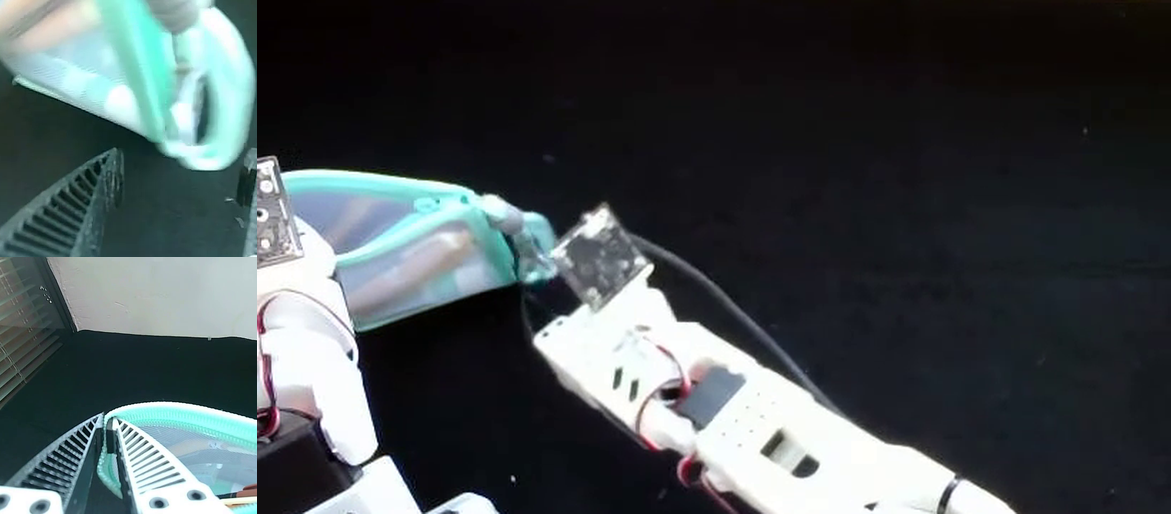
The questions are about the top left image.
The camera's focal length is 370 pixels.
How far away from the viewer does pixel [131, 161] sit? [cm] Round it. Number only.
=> 23
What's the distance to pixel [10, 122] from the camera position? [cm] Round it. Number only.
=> 25
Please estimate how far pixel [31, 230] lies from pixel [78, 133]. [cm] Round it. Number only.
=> 15
